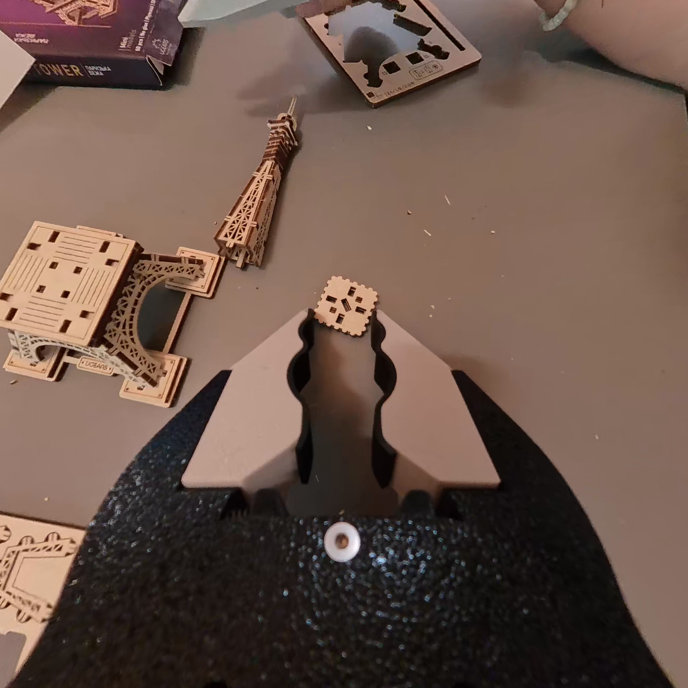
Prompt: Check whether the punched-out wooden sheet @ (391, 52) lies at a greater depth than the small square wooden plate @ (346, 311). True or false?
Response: True

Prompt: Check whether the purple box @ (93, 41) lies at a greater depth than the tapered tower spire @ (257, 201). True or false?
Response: True

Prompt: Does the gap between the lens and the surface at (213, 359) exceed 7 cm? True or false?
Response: True

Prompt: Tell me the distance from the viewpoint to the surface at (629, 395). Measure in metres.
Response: 0.146 m

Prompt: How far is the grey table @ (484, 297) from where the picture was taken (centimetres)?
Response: 15.9 cm

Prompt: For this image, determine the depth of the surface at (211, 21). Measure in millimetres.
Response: 137 mm

